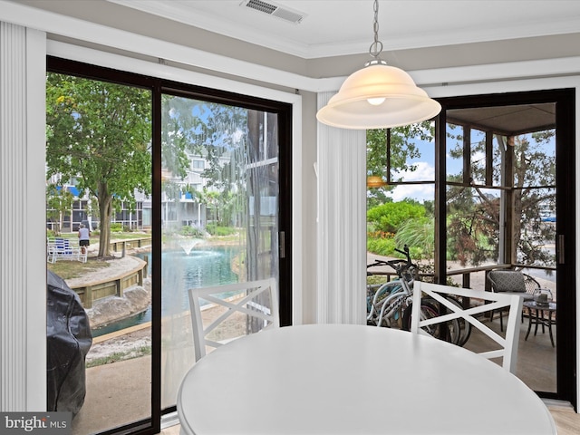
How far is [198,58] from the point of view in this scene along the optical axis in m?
2.47

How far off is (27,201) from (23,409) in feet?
3.27

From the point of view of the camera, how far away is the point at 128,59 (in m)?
2.22

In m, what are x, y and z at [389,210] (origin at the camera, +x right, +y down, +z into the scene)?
(0.76, -0.05, 3.08)

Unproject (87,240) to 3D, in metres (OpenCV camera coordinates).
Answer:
(-1.12, 0.13, 2.21)

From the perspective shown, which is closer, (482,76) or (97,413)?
(97,413)

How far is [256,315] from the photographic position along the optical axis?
2.08m

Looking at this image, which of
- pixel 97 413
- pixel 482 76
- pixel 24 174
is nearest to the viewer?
pixel 24 174

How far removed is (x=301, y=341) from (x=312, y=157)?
1.66 metres

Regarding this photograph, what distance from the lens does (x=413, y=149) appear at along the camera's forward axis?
3.01m

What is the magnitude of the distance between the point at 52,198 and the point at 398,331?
1.88 meters

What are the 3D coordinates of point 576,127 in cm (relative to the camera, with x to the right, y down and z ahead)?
(186, -59, 260)

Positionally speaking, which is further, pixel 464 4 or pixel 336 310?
pixel 336 310

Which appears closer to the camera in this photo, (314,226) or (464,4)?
(464,4)

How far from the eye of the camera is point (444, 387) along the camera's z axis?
1.21 metres

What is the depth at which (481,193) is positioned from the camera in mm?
2910

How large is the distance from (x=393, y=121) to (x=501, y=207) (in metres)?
1.71

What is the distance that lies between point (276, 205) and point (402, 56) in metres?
1.40

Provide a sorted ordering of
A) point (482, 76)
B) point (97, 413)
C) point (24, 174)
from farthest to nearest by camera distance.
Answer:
1. point (482, 76)
2. point (97, 413)
3. point (24, 174)

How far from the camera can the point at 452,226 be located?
2.92 meters

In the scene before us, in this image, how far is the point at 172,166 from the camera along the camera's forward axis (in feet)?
8.34

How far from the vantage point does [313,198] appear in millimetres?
3049

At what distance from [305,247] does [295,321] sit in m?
0.55
